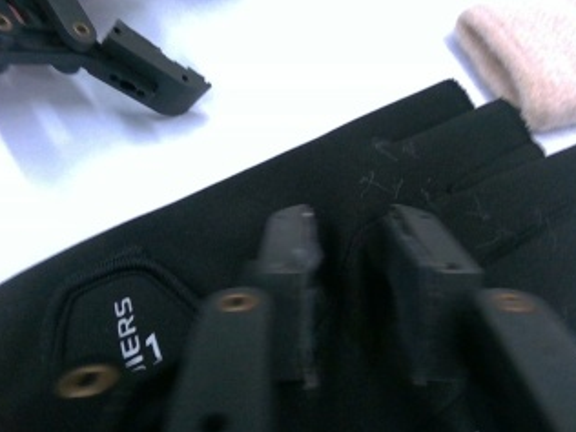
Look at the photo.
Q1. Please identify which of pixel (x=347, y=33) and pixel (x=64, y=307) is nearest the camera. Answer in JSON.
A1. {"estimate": "pixel (x=64, y=307)"}

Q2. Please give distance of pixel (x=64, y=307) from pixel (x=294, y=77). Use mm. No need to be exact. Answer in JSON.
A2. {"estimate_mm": 138}

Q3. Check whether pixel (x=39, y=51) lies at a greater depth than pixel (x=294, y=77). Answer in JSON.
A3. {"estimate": false}

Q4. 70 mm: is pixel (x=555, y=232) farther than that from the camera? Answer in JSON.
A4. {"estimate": true}

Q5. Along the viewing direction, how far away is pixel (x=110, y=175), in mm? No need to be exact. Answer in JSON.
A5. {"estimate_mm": 164}

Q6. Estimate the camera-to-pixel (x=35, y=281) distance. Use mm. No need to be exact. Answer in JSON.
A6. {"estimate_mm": 95}

